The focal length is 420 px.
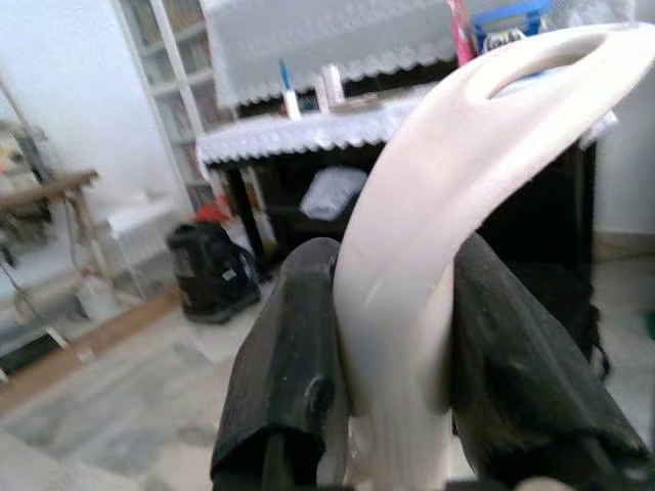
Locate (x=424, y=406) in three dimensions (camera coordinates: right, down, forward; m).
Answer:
(0.016, 0.029, 0.070)

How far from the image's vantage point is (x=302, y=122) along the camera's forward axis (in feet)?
4.537

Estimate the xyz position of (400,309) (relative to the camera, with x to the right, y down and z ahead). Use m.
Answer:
(0.010, 0.011, 0.061)

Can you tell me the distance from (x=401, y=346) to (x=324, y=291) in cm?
1.5

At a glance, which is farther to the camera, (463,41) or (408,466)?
(463,41)

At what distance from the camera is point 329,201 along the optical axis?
1.339 m

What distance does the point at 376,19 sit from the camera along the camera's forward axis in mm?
1354

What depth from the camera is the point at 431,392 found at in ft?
0.226

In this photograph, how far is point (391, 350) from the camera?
64mm

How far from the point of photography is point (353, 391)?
0.071m

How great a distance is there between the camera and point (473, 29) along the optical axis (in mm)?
1067

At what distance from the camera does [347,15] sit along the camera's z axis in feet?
4.596

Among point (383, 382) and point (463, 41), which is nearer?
point (383, 382)

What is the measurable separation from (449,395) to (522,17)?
1186mm

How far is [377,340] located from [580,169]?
1.225 m

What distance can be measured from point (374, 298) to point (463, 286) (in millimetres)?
15

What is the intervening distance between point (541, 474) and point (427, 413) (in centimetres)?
2.5

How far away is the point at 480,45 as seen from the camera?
1072mm

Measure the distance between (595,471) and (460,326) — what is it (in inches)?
1.42

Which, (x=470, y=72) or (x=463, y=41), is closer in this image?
(x=470, y=72)

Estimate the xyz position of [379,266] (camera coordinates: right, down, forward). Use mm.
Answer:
(7, 5, 61)
